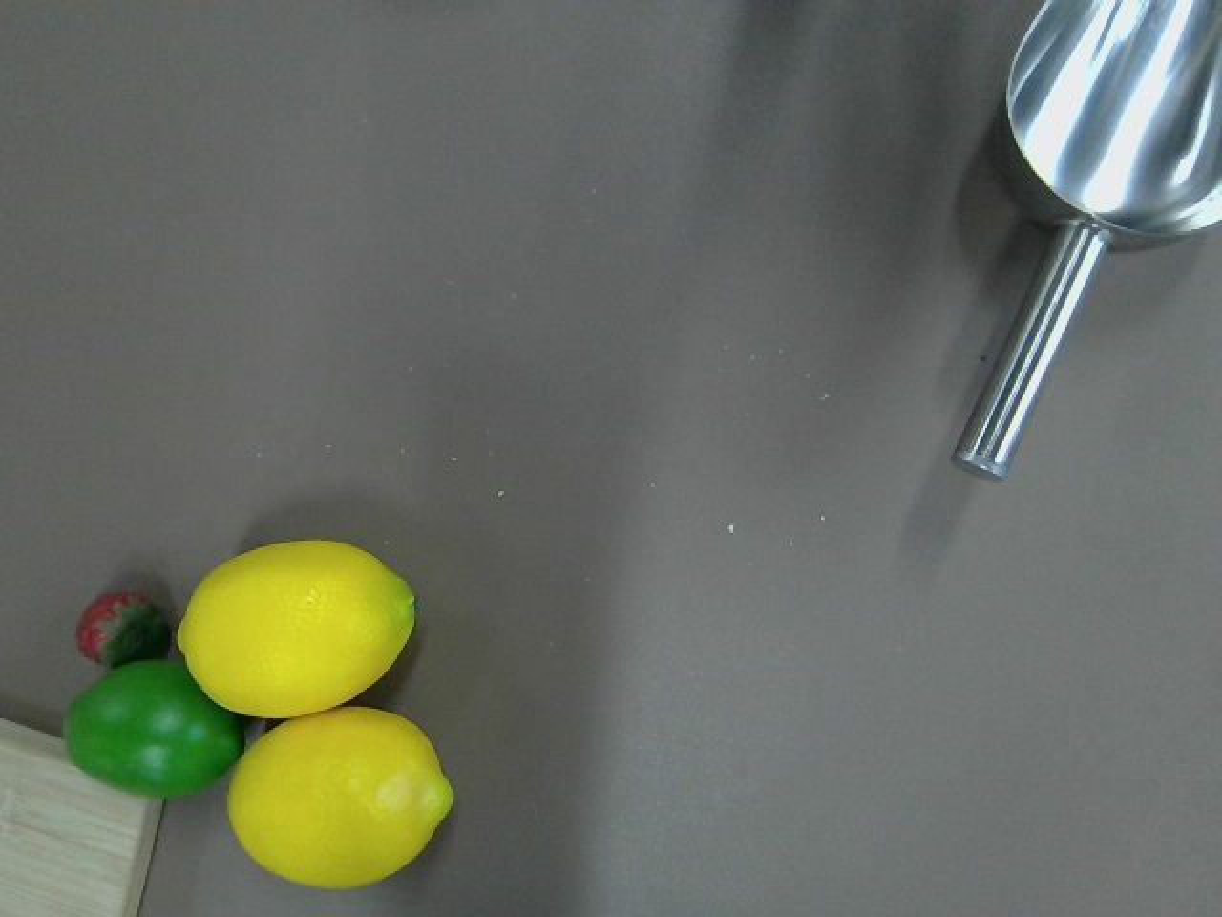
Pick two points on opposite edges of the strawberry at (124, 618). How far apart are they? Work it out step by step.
Real size ≈ 2.9 cm
Edges: (124, 593), (124, 663)
Size in the image = 663 - 593 = 70 px
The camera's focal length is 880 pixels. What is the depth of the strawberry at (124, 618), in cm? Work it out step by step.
Distance = focal length × real size / size in the image = 880 × 2.9 / 70 = 36.5 cm
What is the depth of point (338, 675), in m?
0.329
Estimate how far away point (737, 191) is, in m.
0.360
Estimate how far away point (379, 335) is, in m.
0.375
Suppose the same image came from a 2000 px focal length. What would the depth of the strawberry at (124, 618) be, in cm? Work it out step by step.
Distance = focal length × real size / size in the image = 2000 × 2.9 / 70 = 82.9 cm
